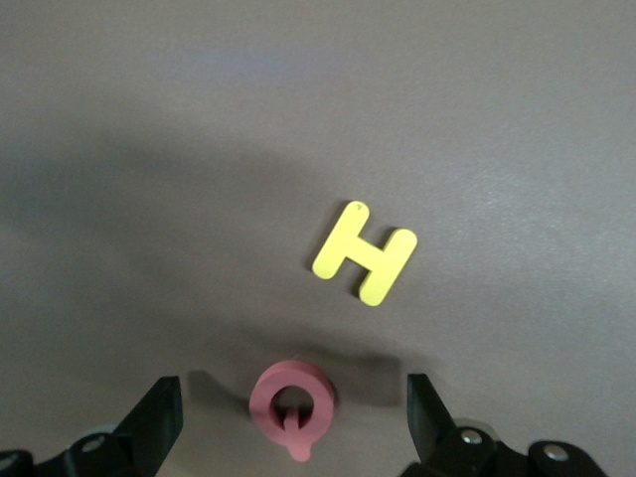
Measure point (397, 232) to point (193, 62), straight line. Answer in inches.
It comes to 4.0 inches.
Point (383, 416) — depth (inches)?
Approximately 6.2 inches.
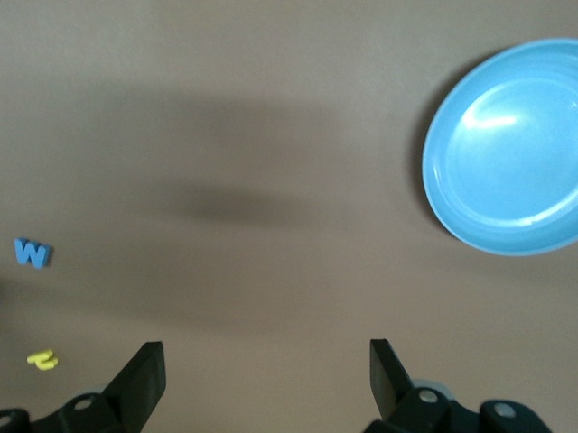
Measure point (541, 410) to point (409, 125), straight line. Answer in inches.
It comes to 15.8 inches.
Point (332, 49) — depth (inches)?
Approximately 12.9 inches.
